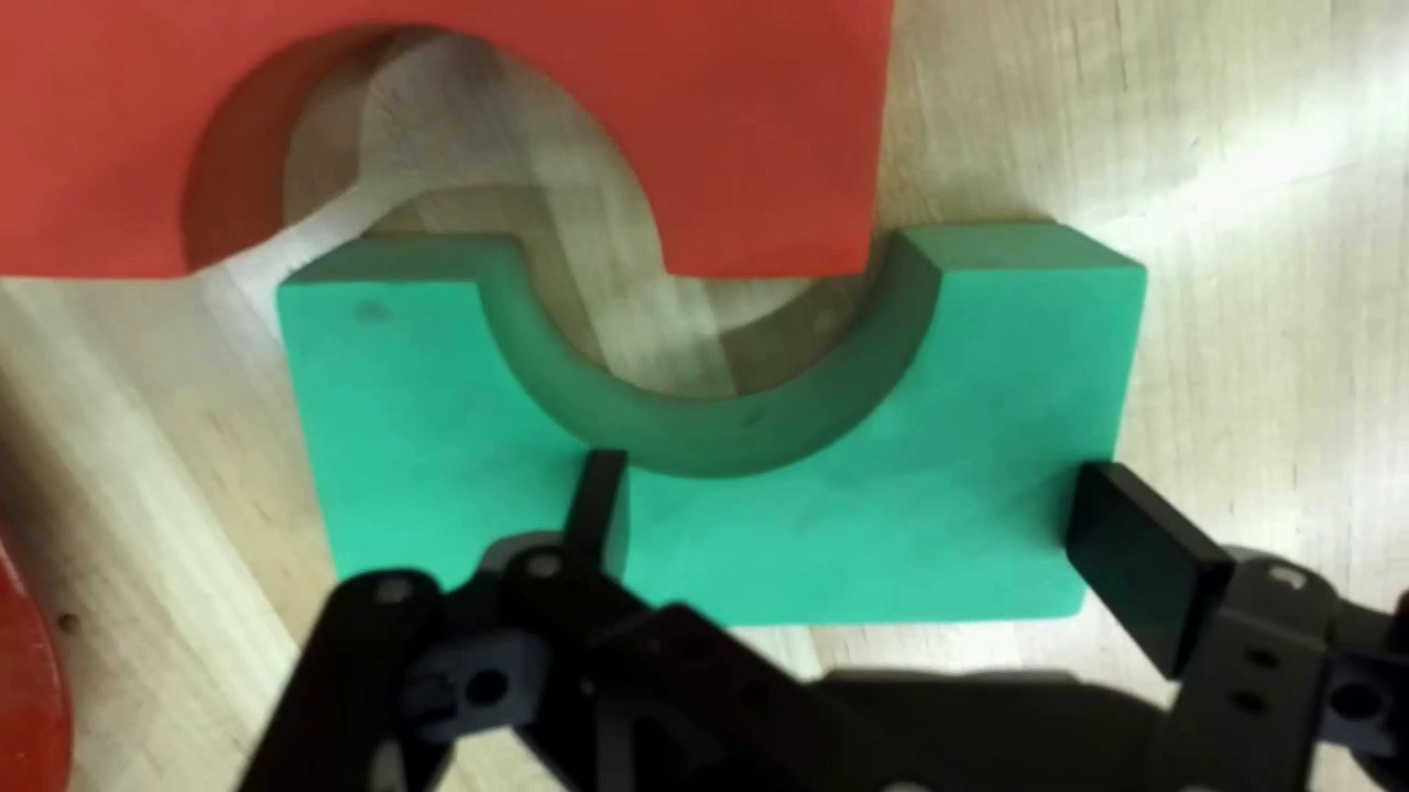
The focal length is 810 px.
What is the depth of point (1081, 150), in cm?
16.6
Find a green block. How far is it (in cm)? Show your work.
Position in the image: (853, 496)
Endpoints: (307, 436), (1119, 419)
Apparent size = √((1119 - 307)² + (436 - 419)²) = 812 px
Real size ≈ 15.3 cm
Depth = focal length × real size / apparent size = 810 × 15.3 / 812 = 15.3 cm
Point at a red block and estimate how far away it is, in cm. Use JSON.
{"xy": [154, 86], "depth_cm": 12.6}
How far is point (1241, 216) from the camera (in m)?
0.171
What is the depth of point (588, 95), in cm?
12.6
